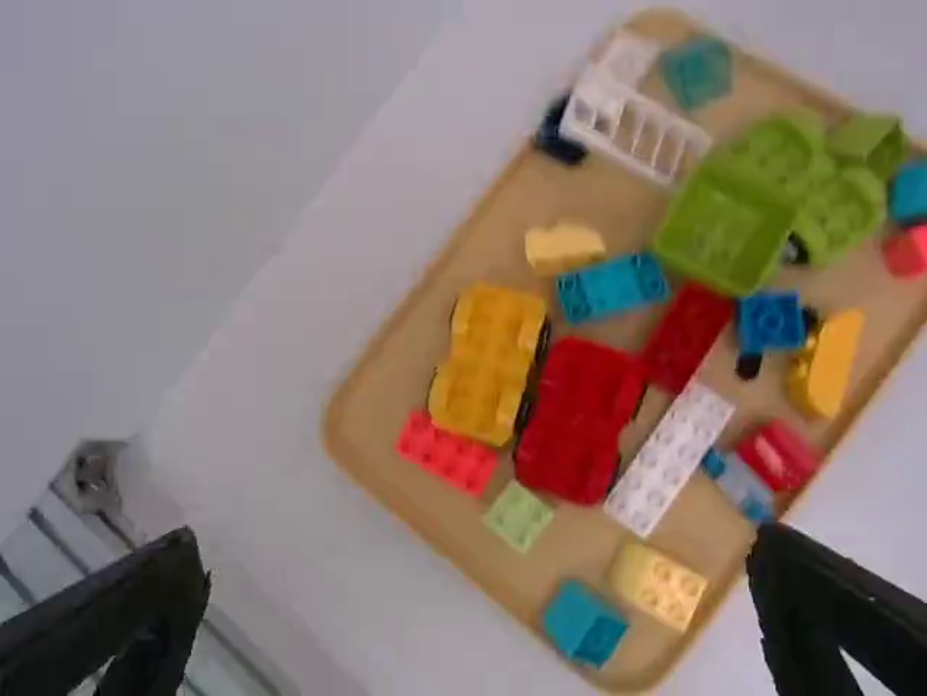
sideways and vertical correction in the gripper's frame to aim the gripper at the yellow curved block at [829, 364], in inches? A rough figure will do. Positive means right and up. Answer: 8, -3
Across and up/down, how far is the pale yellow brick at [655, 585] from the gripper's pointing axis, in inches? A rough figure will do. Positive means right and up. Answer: 4, -8
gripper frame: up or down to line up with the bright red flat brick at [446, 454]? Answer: down
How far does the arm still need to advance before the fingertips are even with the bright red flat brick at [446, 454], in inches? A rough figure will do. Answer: 9
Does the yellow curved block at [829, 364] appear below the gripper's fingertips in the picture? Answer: no
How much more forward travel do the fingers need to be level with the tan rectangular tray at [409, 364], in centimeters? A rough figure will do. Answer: 28
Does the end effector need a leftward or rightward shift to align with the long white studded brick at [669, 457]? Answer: right
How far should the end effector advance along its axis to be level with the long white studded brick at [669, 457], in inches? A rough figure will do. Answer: 8
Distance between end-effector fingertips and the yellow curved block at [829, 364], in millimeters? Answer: 297
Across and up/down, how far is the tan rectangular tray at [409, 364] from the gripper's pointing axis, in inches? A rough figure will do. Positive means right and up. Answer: -2, -4
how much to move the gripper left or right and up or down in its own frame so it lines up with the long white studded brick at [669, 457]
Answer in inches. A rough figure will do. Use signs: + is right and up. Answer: 5, -5
